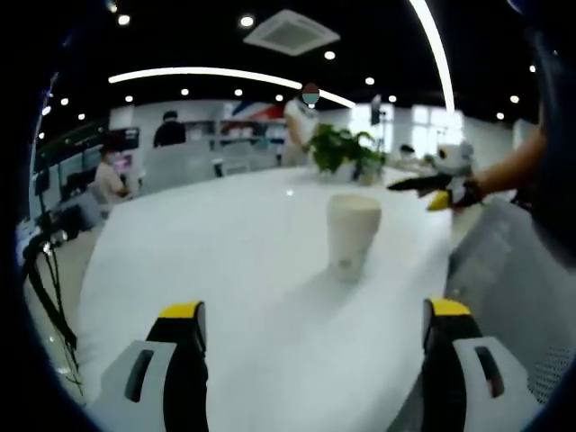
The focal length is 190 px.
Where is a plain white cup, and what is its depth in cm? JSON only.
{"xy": [353, 213], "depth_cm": 21.6}
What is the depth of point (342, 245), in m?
0.23
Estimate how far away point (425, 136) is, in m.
4.34
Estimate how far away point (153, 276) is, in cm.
23.2
